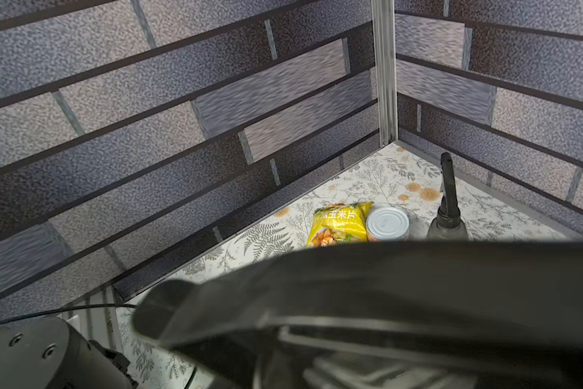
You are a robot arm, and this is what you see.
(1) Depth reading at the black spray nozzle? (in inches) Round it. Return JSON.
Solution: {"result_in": 18}
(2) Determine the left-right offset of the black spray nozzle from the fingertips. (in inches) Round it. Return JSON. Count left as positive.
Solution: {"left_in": -7}
